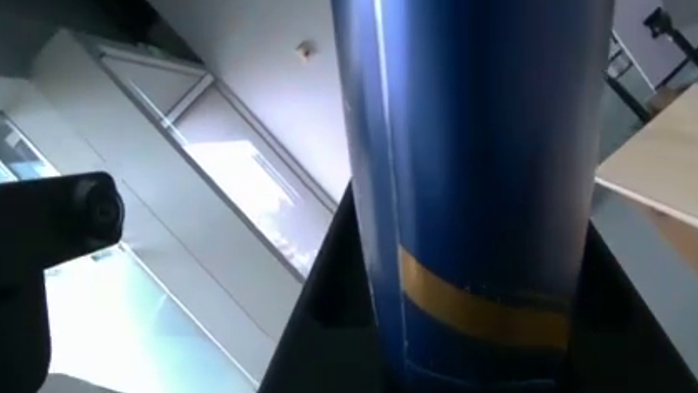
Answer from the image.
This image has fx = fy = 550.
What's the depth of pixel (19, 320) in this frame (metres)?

0.175 metres.

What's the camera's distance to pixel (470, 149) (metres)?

0.052 metres.

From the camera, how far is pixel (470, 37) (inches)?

1.8 inches.

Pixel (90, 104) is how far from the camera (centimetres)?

302.0 centimetres.

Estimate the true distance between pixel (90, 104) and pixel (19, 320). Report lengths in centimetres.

315.4 centimetres.

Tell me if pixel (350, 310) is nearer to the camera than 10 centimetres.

Yes.

